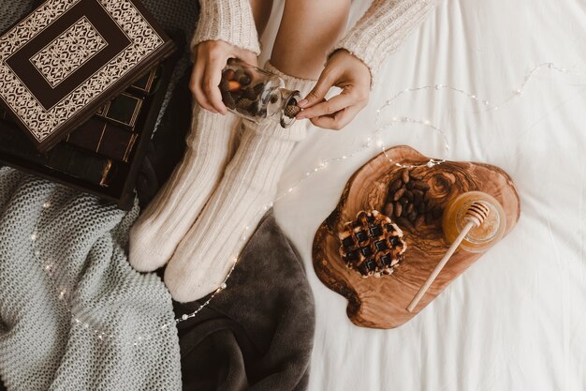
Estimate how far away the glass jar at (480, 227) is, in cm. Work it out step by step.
Edge pixels: (442, 221), (507, 221)
Real size ≈ 9.7 cm
Size in pixels = 507 − 442 = 65 px
Focal length ≈ 440 px
Depth = focal length × real size ÷ size in pixels = 440 × 9.7 ÷ 65 = 65.7 cm
